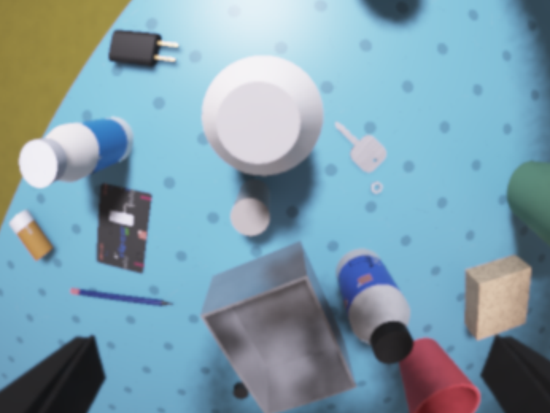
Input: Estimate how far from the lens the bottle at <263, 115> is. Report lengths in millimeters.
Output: approx. 129 mm
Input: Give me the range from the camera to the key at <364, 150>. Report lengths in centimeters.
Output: approx. 31.5 cm
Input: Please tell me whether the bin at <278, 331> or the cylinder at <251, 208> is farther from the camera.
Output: the bin
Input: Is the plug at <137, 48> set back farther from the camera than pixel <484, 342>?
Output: no
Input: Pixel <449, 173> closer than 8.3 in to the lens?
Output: no
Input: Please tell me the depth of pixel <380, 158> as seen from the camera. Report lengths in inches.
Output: approx. 12.5 in
